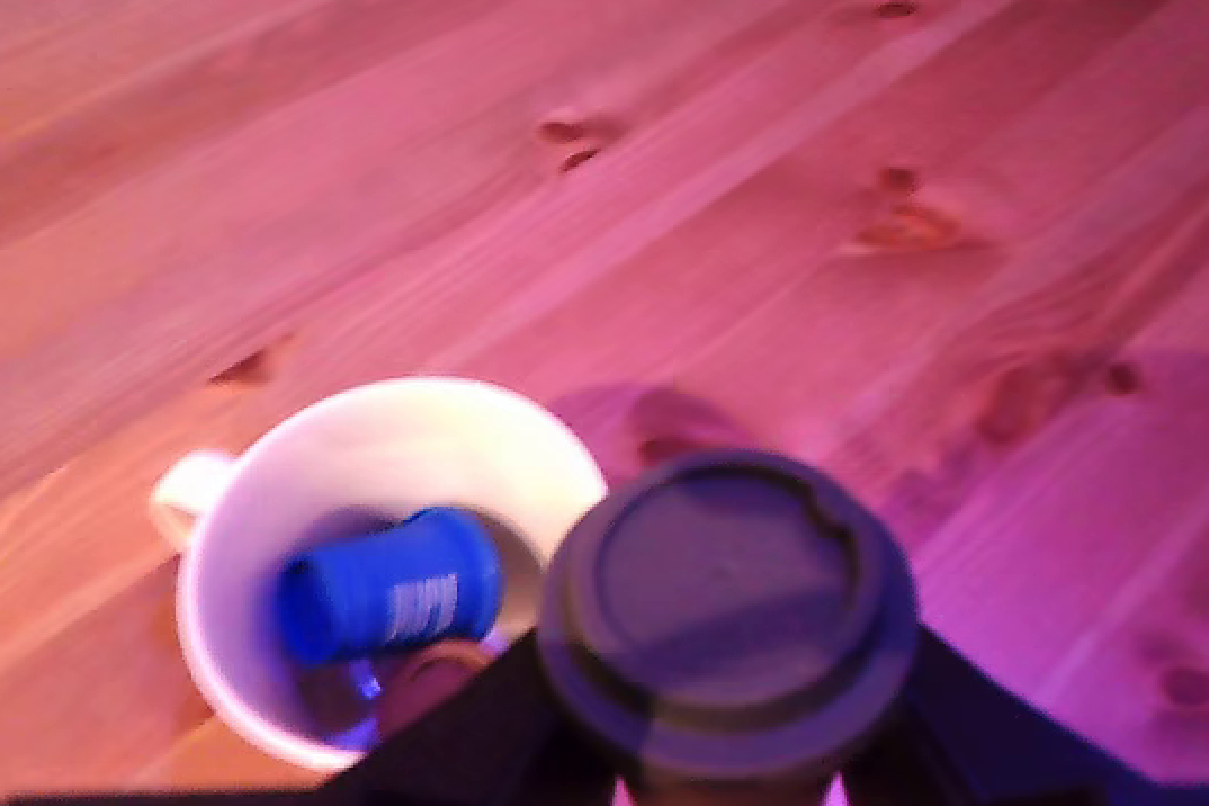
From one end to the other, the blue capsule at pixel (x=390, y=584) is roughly 49 millimeters.
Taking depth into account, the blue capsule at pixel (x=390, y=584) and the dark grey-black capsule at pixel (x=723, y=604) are 155 millimeters apart.
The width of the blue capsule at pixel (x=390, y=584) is 27 millimeters.
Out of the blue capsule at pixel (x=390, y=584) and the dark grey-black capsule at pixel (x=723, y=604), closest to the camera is the dark grey-black capsule.
